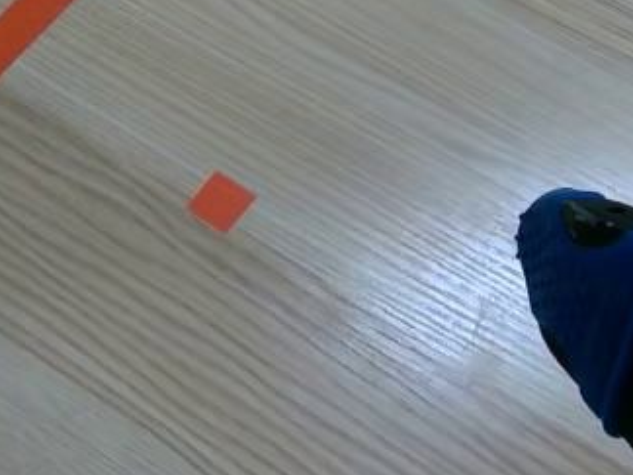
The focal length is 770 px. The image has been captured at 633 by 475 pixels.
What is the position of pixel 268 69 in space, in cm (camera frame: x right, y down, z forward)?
(-2.0, -7.1, 32.0)

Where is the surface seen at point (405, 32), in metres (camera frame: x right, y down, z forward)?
(0.039, -0.091, 0.336)

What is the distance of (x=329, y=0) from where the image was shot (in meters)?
0.34

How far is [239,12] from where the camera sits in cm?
32.8

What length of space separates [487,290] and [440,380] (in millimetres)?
41

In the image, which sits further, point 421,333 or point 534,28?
point 534,28

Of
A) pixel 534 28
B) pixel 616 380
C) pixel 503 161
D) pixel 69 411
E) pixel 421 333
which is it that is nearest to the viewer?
pixel 616 380

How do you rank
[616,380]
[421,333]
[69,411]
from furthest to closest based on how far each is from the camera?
1. [421,333]
2. [69,411]
3. [616,380]

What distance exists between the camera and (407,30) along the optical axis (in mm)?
336

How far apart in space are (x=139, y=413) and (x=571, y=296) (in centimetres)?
19.5

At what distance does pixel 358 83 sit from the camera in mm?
323

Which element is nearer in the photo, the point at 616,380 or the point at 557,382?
the point at 616,380

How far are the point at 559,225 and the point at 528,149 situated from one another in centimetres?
23.0

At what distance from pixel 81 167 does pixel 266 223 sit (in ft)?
0.25

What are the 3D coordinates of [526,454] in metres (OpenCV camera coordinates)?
(0.074, 0.077, 0.277)

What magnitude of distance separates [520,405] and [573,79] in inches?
5.82

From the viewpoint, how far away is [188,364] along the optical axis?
0.27 m

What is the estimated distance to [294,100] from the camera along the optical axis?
0.32m

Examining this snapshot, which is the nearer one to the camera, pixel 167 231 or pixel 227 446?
pixel 227 446

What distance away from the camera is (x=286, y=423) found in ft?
0.88

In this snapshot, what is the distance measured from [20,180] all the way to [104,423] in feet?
0.32

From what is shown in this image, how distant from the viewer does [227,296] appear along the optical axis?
283mm

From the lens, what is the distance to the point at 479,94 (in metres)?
0.33
